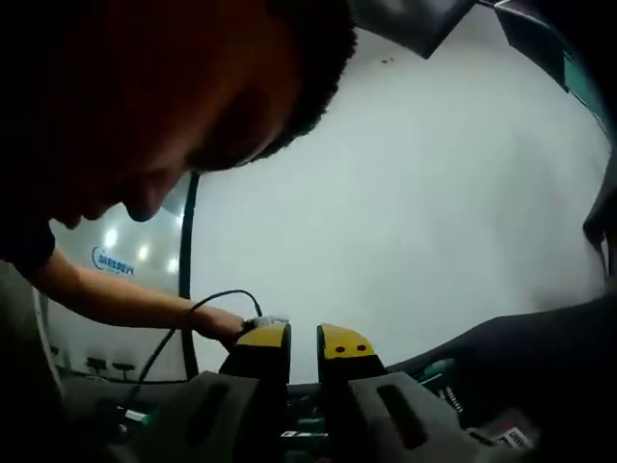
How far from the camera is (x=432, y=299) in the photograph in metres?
0.496

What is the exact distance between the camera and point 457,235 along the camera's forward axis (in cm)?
51.9

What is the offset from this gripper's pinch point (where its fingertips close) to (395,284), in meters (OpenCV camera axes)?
(0.258, 0.108, 0.436)

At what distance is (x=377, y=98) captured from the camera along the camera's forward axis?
2.855 feet

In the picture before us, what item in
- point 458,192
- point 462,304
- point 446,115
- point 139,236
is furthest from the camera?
point 139,236

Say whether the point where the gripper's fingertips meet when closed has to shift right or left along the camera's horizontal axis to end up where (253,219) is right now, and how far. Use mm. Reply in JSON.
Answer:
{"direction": "left", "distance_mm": 261}

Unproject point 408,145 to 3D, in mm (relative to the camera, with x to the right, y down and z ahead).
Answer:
(410, -346, 703)

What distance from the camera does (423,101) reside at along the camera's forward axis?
740 millimetres

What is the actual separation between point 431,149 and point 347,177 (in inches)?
14.52

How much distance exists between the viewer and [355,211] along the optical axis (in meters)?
0.711

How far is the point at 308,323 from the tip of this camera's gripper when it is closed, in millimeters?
570

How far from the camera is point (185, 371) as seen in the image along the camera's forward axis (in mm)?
710

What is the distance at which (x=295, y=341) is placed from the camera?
2.063ft

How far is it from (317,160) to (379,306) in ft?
2.136

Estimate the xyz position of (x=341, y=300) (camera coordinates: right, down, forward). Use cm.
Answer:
(11.1, 22.4, 61.9)

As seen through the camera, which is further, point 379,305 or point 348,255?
point 348,255

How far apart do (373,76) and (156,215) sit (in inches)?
61.61

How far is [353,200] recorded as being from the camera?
0.729m

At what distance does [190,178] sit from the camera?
1.345 metres

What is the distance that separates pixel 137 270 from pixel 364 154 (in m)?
1.183

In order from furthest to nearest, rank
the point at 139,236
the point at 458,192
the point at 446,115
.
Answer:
the point at 139,236, the point at 446,115, the point at 458,192

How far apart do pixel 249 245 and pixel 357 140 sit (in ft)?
2.195

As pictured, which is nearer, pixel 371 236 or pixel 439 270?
pixel 439 270

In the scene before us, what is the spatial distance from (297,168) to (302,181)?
3.55 inches

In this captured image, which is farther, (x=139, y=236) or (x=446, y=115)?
(x=139, y=236)

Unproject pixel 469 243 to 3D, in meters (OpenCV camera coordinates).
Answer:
(0.509, 0.041, 0.492)

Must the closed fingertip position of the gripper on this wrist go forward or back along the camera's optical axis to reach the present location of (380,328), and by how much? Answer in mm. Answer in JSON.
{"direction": "forward", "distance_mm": 407}
